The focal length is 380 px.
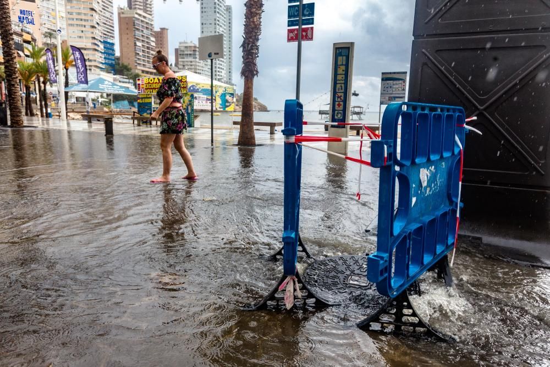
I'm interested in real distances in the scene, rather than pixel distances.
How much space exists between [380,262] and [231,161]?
7998 millimetres

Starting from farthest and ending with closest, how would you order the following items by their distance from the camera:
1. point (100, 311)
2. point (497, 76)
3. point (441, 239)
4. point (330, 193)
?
point (330, 193) > point (497, 76) > point (441, 239) > point (100, 311)

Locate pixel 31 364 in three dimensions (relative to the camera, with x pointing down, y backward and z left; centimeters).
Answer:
(92, -192, 123)

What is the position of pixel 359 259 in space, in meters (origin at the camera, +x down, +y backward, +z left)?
(0.70, -3.49, -0.78)

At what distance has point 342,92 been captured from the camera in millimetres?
12906

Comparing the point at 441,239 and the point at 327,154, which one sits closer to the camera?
the point at 441,239

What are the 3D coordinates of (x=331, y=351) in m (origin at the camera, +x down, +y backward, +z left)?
(0.93, -2.10, -0.31)

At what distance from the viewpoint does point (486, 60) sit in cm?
430

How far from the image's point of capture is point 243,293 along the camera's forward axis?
9.11 ft

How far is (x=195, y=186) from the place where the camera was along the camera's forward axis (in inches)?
255

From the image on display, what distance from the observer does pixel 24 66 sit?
39750 millimetres

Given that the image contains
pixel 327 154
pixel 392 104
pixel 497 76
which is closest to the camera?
pixel 392 104

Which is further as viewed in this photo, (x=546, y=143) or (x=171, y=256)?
(x=546, y=143)

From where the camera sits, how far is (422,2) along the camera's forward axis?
4.46 metres

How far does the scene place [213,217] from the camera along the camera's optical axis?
4.75m

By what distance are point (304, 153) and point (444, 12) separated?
8.14 m

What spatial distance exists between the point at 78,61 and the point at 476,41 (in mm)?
28080

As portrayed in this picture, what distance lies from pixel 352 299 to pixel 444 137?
4.41ft

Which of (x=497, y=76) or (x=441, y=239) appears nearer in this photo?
(x=441, y=239)

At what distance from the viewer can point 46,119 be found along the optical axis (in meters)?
33.5

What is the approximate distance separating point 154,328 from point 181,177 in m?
5.14

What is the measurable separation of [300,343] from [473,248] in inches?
105

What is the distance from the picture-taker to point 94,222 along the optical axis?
14.5 feet
